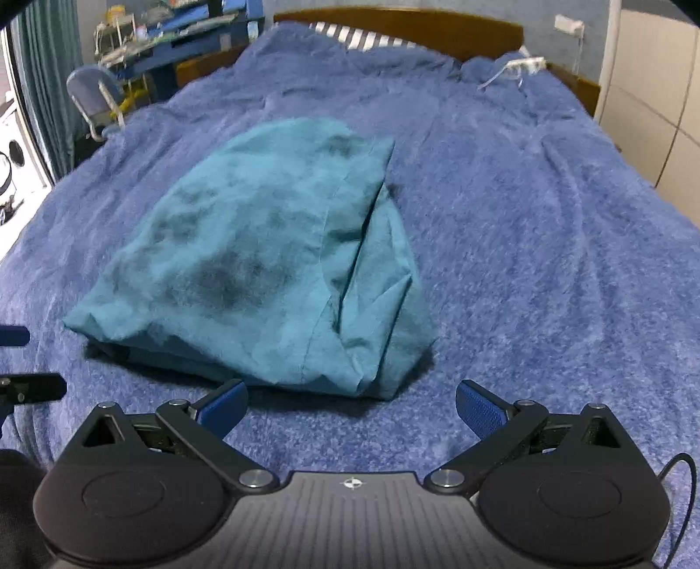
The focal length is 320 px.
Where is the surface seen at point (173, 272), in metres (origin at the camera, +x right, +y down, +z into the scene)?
(-0.159, -0.025, 0.253)

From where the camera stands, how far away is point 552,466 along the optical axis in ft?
0.17

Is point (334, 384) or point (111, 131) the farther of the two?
point (111, 131)

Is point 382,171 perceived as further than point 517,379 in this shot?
Yes

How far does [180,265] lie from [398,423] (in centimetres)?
22.8

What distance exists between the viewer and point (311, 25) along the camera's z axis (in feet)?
4.72

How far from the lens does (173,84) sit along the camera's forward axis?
5.473 ft

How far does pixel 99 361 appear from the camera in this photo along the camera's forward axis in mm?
260

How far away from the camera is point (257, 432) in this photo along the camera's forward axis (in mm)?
223

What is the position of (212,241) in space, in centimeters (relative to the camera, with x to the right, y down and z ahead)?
(-13.4, -5.5, 28.2)

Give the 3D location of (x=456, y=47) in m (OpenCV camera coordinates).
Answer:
(0.586, -1.451, 1.370)

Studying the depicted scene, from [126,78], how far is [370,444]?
2.58 m

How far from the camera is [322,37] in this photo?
4.298 ft

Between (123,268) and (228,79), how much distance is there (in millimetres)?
1314

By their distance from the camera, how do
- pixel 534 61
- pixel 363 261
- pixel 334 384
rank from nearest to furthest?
pixel 334 384 < pixel 363 261 < pixel 534 61

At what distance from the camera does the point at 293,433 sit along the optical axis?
223 mm

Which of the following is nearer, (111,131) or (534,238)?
(534,238)

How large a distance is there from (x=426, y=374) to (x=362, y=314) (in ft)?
0.25

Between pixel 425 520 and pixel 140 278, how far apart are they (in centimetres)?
29.5

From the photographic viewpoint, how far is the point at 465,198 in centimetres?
44.1

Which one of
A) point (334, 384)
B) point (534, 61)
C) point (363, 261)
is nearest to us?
point (334, 384)

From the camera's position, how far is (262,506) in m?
0.05

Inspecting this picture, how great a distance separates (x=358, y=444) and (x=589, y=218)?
1.425ft
